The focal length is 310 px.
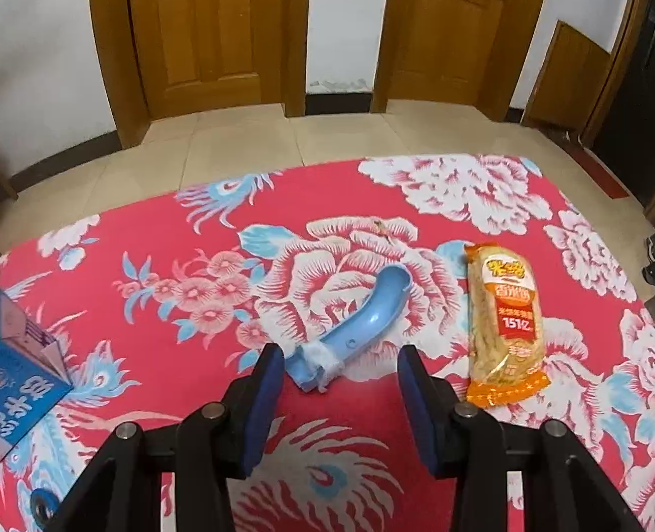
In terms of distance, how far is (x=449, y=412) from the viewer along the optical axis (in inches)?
3.01

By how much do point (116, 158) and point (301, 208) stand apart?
1587mm

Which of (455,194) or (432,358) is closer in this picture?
(432,358)

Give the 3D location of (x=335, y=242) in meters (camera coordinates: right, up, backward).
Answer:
(0.005, 0.015, -0.192)

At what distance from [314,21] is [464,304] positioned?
1442 mm

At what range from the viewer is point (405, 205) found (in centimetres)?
21.7

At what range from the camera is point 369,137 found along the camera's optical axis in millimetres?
1345

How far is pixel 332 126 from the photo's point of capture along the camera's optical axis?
1.391 meters

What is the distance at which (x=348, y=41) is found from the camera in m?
1.175

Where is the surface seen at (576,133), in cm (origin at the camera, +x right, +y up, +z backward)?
(201.6, 111.8, -173.2)

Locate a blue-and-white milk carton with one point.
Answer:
(3,392)

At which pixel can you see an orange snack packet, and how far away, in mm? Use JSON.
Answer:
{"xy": [504, 322], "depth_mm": 135}

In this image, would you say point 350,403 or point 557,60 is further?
point 557,60

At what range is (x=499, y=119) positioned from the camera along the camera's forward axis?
65.57 inches

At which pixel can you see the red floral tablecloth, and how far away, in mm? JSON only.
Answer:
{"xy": [349, 443], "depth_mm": 120}

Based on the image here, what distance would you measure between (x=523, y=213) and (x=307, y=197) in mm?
183

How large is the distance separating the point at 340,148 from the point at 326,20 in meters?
0.633

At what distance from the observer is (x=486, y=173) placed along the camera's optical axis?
25.6 centimetres

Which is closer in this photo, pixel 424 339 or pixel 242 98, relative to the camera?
pixel 424 339

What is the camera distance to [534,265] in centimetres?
18.8
